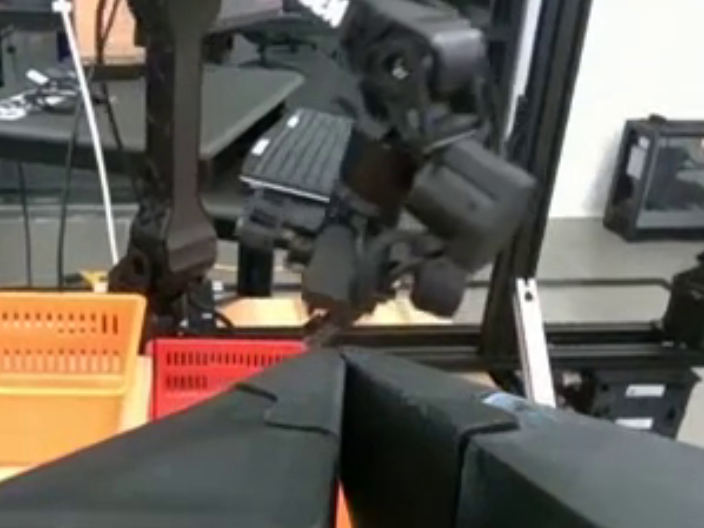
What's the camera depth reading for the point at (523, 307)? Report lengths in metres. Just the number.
0.845
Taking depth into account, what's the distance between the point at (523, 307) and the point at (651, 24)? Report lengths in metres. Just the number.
3.241
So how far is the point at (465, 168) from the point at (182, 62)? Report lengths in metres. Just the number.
0.284
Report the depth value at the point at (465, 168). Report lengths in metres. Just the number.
0.499
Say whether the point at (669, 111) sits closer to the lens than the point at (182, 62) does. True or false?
false
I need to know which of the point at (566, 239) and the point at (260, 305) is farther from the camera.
point at (566, 239)
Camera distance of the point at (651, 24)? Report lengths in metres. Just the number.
3.638
